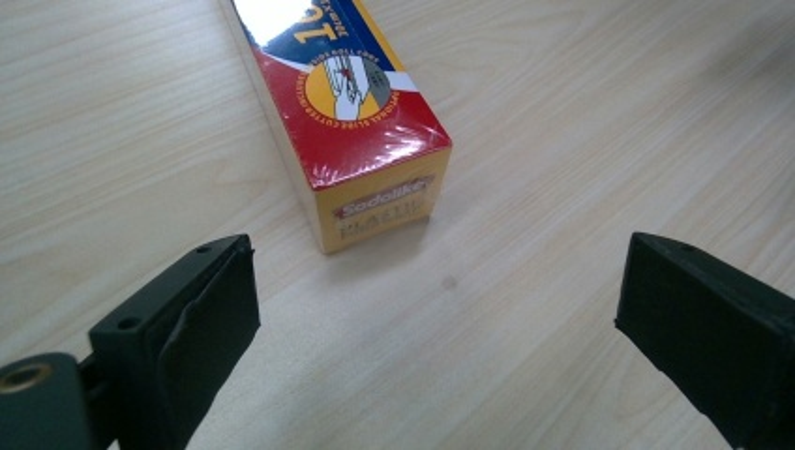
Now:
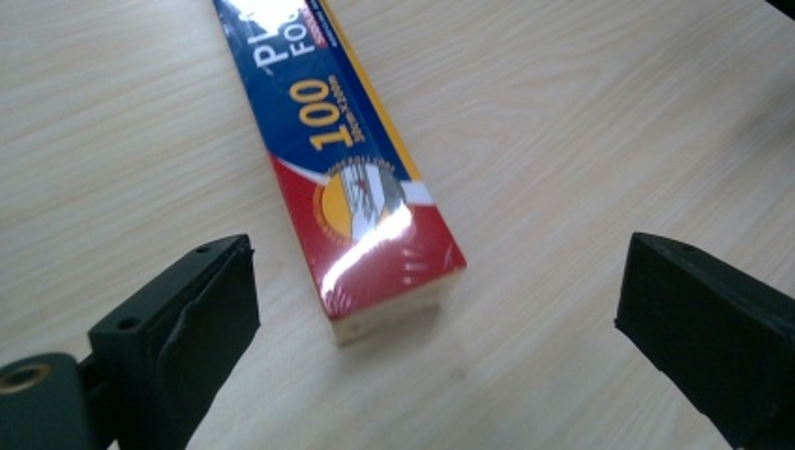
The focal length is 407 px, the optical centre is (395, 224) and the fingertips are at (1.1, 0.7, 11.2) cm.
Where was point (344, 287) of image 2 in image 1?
[328, 162]
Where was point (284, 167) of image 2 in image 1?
[267, 59]
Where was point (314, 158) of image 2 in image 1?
[297, 51]
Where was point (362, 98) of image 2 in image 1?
[346, 2]
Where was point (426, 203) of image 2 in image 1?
[410, 90]
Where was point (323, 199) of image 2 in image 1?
[306, 85]
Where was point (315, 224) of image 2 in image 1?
[299, 105]
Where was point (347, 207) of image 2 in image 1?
[331, 91]
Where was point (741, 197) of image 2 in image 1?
[730, 125]
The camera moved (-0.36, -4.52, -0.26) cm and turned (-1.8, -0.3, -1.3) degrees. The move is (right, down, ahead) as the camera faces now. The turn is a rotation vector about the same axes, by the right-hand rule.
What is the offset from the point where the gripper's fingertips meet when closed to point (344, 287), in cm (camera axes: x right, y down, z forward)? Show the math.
Same point in image 1: (328, 162)
Lens distortion: small
Without the rotation = (328, 162) rotated by (1.8, 0.3, 1.3) degrees = (331, 147)
Parallax in y = 147 − 287 = -140 px
Pixels from centre = 147 − 224 = -77 px
Depth = (focal length × move down − pixels from centre × move ahead) ÷ parallax = (407 × (-4.52) − (-77) × (-0.26)) ÷ (-140) = (-1839.64 − 20.02) ÷ (-140) = -1859.66 ÷ (-140) = 13.3 cm
Right of the camera = (x − centre x) × depth ÷ focal length = (344 − 395) × 13.3 ÷ 407 = -1.7 cm
Down from the camera = (y − centre y) × depth ÷ focal length = (287 − 224) × 13.3 ÷ 407 = 2.1 cm
From the fingertips = (right, down, depth) − fingertips = (-1.7, 2.1, 13.3) − (1.1, 0.7, 11.2) = (-2.8, 1.4, 2.1) cm
Between the fingers? no
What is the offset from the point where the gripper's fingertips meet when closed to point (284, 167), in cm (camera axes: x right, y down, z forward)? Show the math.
Same point in image 1: (267, 59)
Lens distortion: small
Without the rotation = (267, 59) rotated by (1.8, 0.3, 1.3) degrees = (272, 41)
Parallax in y = 41 − 167 = -126 px
Pixels from centre = 41 − 224 = -183 px
Depth = (focal length × move down − pixels from centre × move ahead) ÷ parallax = (407 × (-4.52) − (-183) × (-0.26)) ÷ (-126) = (-1839.64 − 47.58) ÷ (-126) = -1887.22 ÷ (-126) = 15.0 cm
Right of the camera = (x − centre x) × depth ÷ focal length = (284 − 395) × 15.0 ÷ 407 = -4.1 cm
Down from the camera = (y − centre y) × depth ÷ focal length = (167 − 224) × 15.0 ÷ 407 = -2.1 cm
From the fingertips = (right, down, depth) − fingertips = (-4.1, -2.1, 15.0) − (1.1, 0.7, 11.2) = (-5.2, -2.8, 3.8) cm
Between the fingers? no
